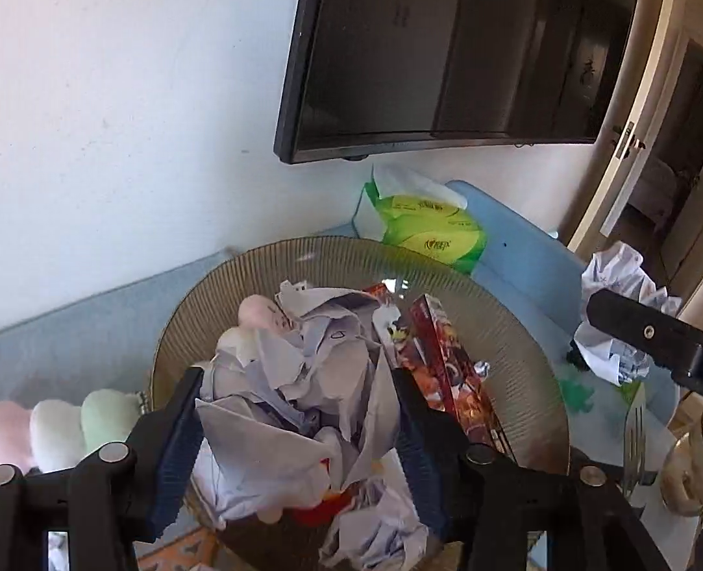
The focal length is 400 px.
<question>Find out if the surface at (243, 570) is farther than 0.08 m from the camera
Yes or no?</question>
<answer>yes</answer>
<question>Which one is less deep in the scene, the surface at (152, 170) or the surface at (303, 130)?</question>
<answer>the surface at (303, 130)</answer>
<question>Distance of the surface at (418, 276) from camera < 0.16 m? Yes or no?</question>
<answer>no</answer>
<question>Estimate, in the real 3D scene, the distance from the surface at (418, 276) to the surface at (152, 170). Roughly is fine.</question>
<answer>0.23 m</answer>
